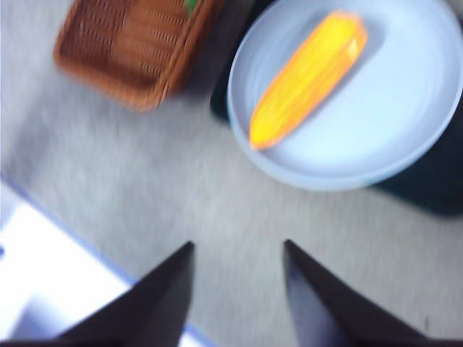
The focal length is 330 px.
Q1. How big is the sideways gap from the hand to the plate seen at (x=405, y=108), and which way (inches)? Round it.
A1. 6 in to the right or so.

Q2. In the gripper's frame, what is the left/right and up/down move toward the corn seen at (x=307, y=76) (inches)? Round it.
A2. The gripper should go 2 in to the right and 2 in up.

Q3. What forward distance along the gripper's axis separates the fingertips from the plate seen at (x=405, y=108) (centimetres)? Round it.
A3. Roughly 18 cm.

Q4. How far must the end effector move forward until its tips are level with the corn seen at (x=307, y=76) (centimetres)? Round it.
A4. That'd be 18 cm.

